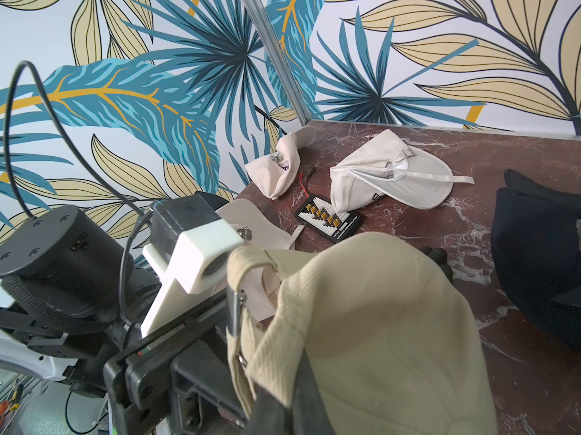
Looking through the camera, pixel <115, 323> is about 19.2 centimetres away.
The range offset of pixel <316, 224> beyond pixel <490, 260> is 16.7 centimetres.
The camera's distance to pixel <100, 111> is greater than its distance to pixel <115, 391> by 41.9 centimetres.
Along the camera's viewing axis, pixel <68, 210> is 17.6 centimetres out.
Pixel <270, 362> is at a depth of 6.6 centimetres.
